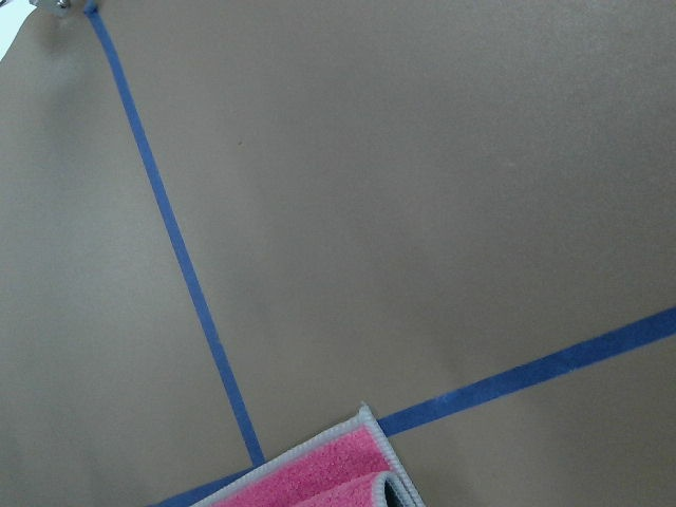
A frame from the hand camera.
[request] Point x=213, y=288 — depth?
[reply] 12.3 inches
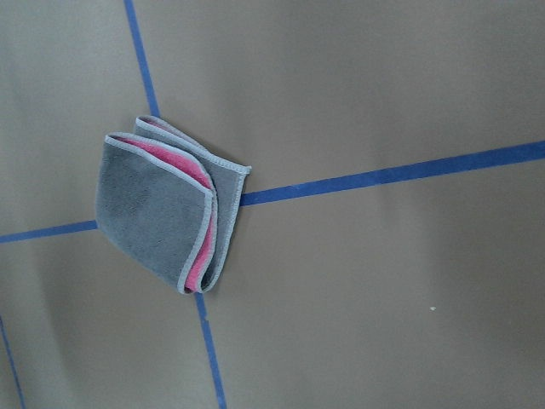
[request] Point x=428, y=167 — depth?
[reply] 9.8 inches
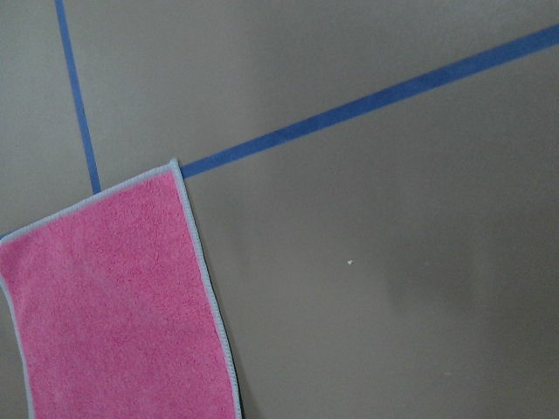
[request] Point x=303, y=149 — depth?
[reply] 10.4 inches
